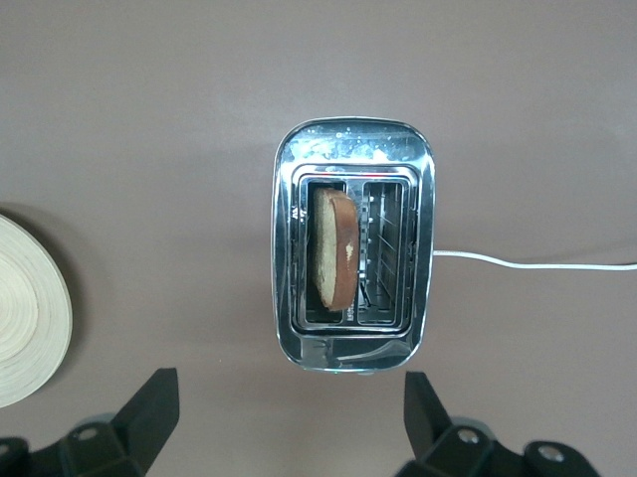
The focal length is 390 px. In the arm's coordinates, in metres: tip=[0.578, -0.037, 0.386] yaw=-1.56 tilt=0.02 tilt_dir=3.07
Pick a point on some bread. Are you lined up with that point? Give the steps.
Bread: at (334, 272)
Where the gripper would land: (308, 269)
Error right in the image ≈ 0.024 m
Error up in the image ≈ 0.010 m
Image right, in the arm's axes = (cos(yaw), sin(yaw)) = (cos(-1.56), sin(-1.56)) = (0.011, -1.000)
Image up, in the arm's axes = (-sin(yaw), cos(yaw)) = (1.000, 0.011)
Move = error right × image right + error up × image up = 0.024 × (0.011, -1.000) + 0.010 × (1.000, 0.011) = (0.010, -0.024) m
Goal = tip + move = (0.578, -0.037) + (0.010, -0.024) = (0.588, -0.061) m
Length of the move = √(0.010² + (-0.024)²) = 0.026 m
Lined up (within 0.02 m)? 0.026 ≥ 0.02, so no
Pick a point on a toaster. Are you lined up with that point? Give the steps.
Toaster: at (372, 159)
Where the gripper would land: (308, 269)
Error right in the image ≈ 0.061 m
Error up in the image ≈ 0.105 m
Image right, in the arm's axes = (cos(yaw), sin(yaw)) = (cos(-1.56), sin(-1.56)) = (0.011, -1.000)
Image up, in the arm's axes = (-sin(yaw), cos(yaw)) = (1.000, 0.011)
Move = error right × image right + error up × image up = 0.061 × (0.011, -1.000) + 0.105 × (1.000, 0.011) = (0.106, -0.060) m
Goal = tip + move = (0.578, -0.037) + (0.106, -0.060) = (0.684, -0.097) m
Length of the move = √(0.106² + (-0.060)²) = 0.122 m
Lined up (within 0.02 m)? 0.122 ≥ 0.02, so no
